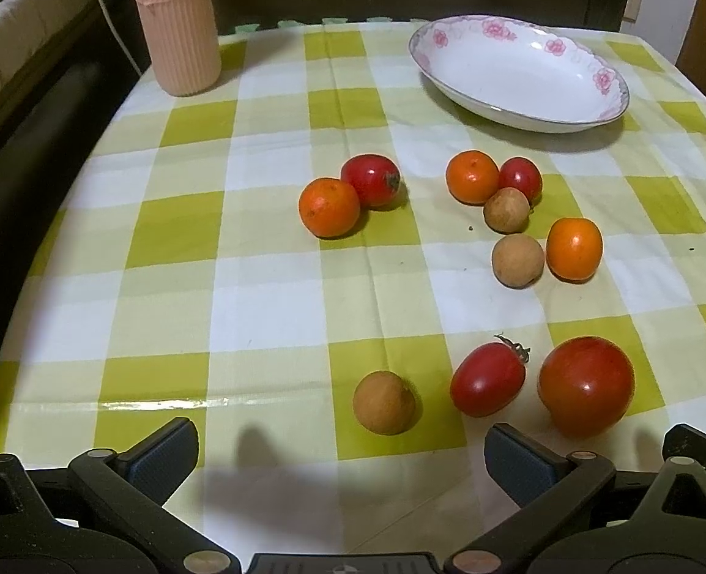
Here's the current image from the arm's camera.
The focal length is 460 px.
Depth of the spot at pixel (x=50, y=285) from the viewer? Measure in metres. It's roughly 0.223 metres from the lens.
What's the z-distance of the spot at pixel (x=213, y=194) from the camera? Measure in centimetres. It's 26.6 centimetres away.
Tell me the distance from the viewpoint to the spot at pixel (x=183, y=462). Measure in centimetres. I'd say 11.8 centimetres.
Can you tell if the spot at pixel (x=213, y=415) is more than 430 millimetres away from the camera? no
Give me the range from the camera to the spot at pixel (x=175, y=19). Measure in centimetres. The spot at pixel (x=175, y=19) sits about 27.8 centimetres away.
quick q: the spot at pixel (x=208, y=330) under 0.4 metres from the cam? yes
